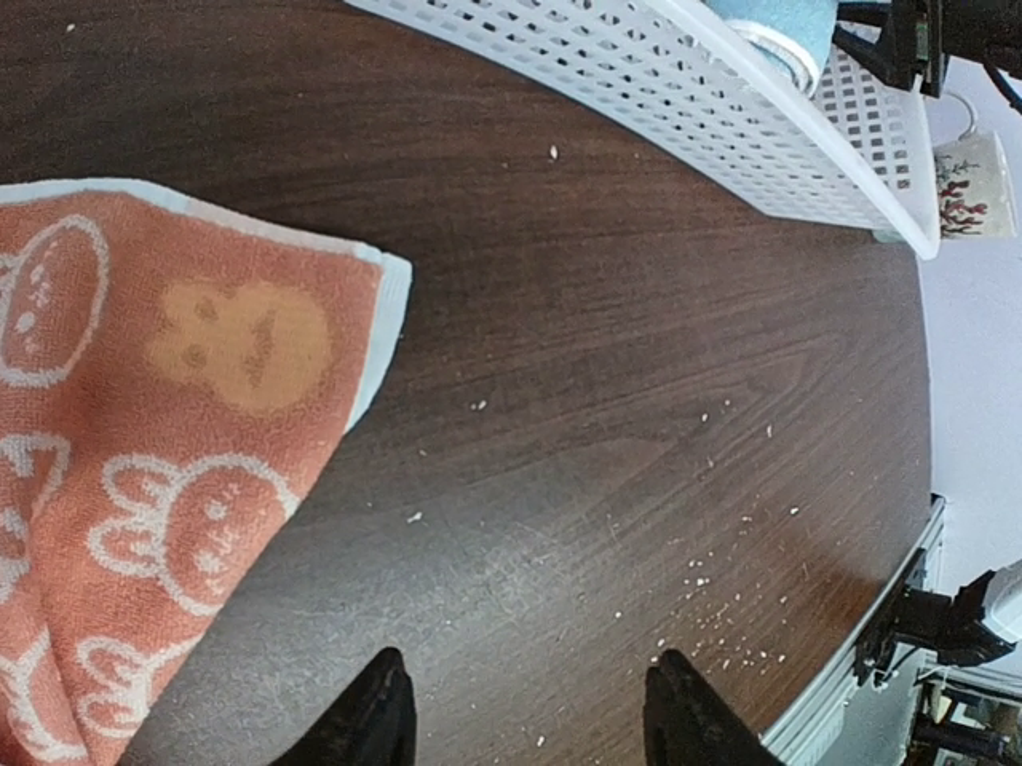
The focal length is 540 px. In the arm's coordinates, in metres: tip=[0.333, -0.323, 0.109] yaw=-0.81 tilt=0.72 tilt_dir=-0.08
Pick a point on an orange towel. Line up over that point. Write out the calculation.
Orange towel: at (194, 347)
Spot straight below the gripper: (372, 556)
Gap right in the image ≈ -0.060 m
Gap up in the image ≈ 0.069 m
Image right, in the arm's axes = (cos(yaw), sin(yaw)) = (cos(-0.81), sin(-0.81)) = (0.689, -0.724)
Image up, in the arm's axes = (-sin(yaw), cos(yaw)) = (0.724, 0.689)
Move = gap right × image right + gap up × image up = -0.060 × (0.689, -0.724) + 0.069 × (0.724, 0.689) = (0.009, 0.091) m
Target = tip + move = (0.333, -0.323) + (0.009, 0.091) = (0.342, -0.232) m
Distance to move = √(0.009² + 0.091²) = 0.091 m
Already lined up (within 0.02 m)? 0.091 ≥ 0.02, so no
